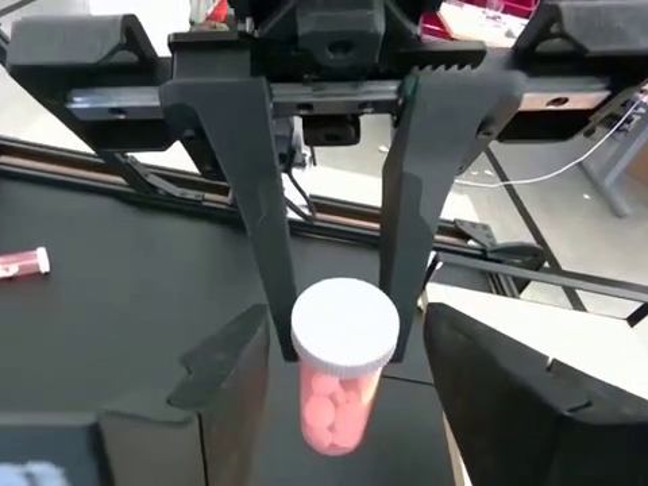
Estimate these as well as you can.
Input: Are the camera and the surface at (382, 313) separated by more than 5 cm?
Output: yes
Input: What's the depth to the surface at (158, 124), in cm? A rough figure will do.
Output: 16 cm
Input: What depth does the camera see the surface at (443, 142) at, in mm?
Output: 121 mm
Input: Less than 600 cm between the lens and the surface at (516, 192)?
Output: yes
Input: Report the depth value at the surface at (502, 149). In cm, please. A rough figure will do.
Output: 318 cm
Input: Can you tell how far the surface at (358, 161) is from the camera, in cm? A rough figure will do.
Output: 261 cm
